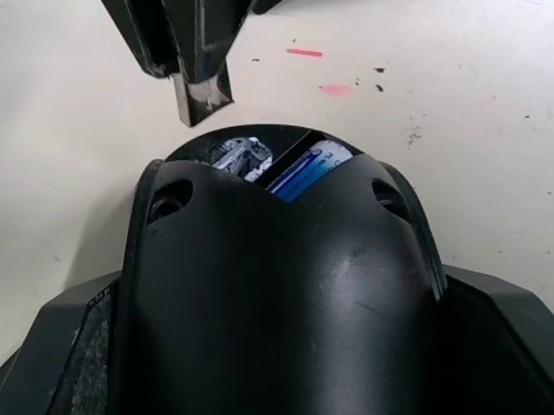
Operator: Order point (330,150) and point (359,279) by distance to the camera: which is closest?
Robot: point (359,279)
Operator: Order the battery at (308,170) and point (414,124) by distance to the camera: which is closest?
Robot: the battery at (308,170)
Operator: Order point (468,80) and point (380,375) by distance to the camera: which is closest?
Robot: point (380,375)
Operator: Order point (83,162) and point (316,355) by distance to the camera: which is closest?
Robot: point (316,355)
